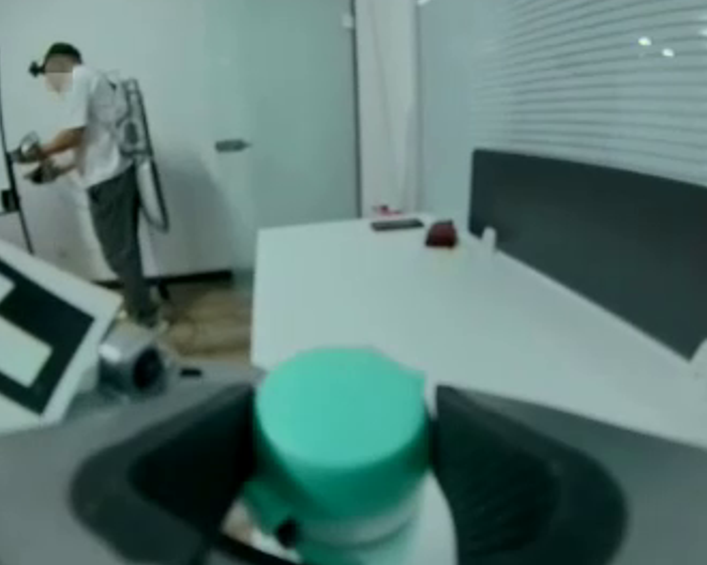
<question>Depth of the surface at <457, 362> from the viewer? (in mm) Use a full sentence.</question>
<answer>The surface at <457, 362> is at a depth of 442mm.</answer>
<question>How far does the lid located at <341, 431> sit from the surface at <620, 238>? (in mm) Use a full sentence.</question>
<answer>The vector from the surface at <620, 238> to the lid located at <341, 431> has a length of 591mm.</answer>
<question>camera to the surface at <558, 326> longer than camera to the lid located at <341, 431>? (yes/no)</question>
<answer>yes</answer>
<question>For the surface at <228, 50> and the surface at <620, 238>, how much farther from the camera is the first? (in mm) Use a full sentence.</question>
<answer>Compared with the surface at <620, 238>, the surface at <228, 50> is farther from the lens by 1130mm.</answer>
